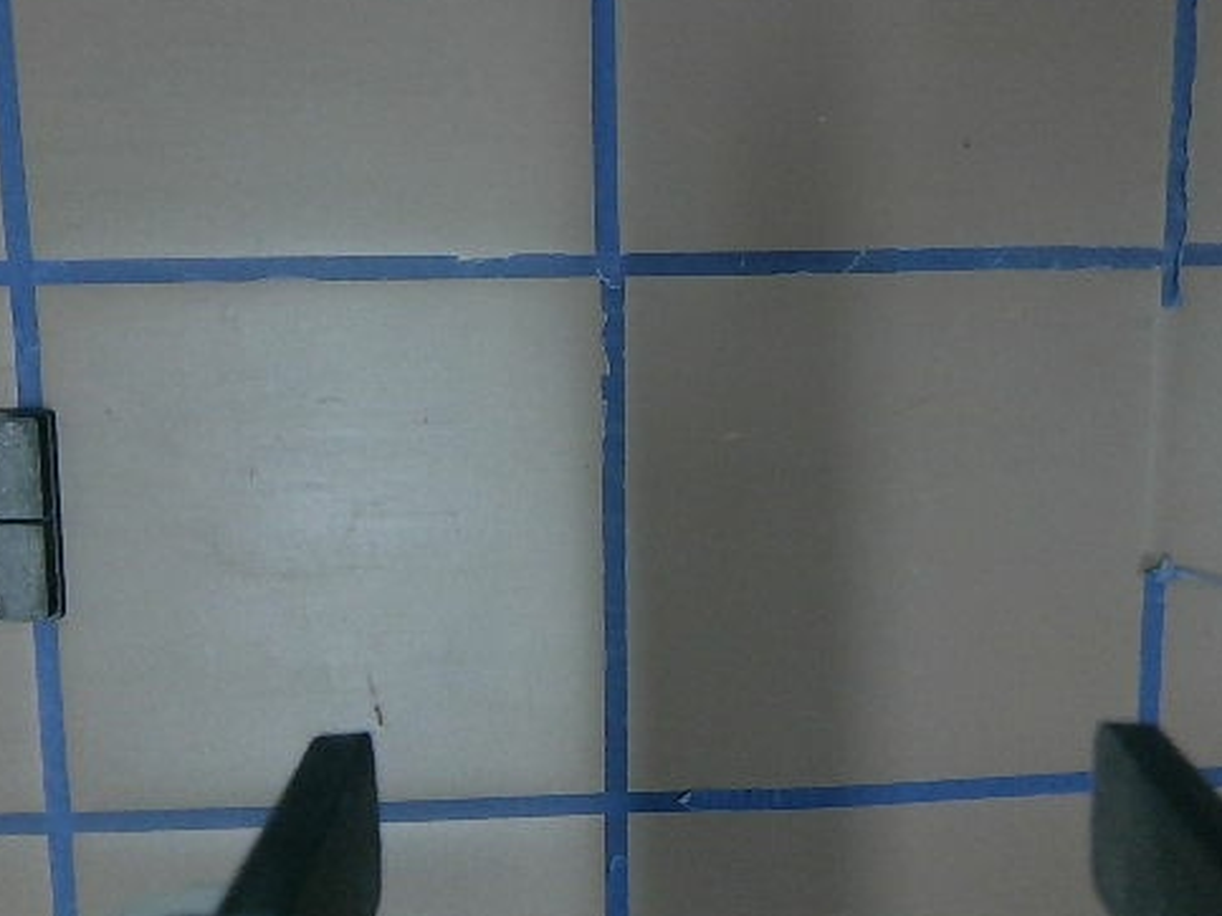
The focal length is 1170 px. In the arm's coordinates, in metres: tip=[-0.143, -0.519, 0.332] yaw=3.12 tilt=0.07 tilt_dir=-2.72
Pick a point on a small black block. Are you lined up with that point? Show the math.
Small black block: at (11, 512)
Where the gripper would land: (621, 402)
Error right in the image ≈ -0.252 m
Error up in the image ≈ -0.038 m
Image right, in the arm's axes = (cos(yaw), sin(yaw)) = (cos(3.12), sin(3.12)) = (-1.000, 0.022)
Image up, in the arm's axes = (-sin(yaw), cos(yaw)) = (-0.022, -1.000)
Move = error right × image right + error up × image up = -0.252 × (-1.000, 0.022) + (-0.038) × (-0.022, -1.000) = (0.253, 0.032) m
Goal = tip + move = (-0.143, -0.519) + (0.253, 0.032) = (0.110, -0.487) m
Length of the move = √(0.253² + 0.032²) = 0.255 m
Lined up (within 0.02 m)? 0.255 ≥ 0.02, so no
